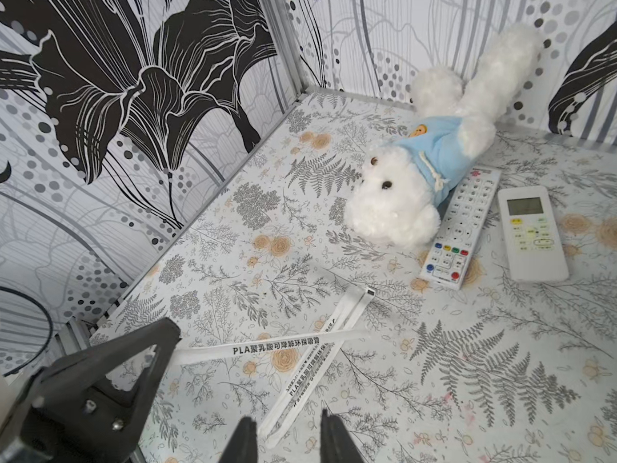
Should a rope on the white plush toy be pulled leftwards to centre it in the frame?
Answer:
yes
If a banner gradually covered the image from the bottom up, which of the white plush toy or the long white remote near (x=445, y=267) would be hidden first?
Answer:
the long white remote
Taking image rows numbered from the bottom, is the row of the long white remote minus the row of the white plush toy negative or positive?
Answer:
negative
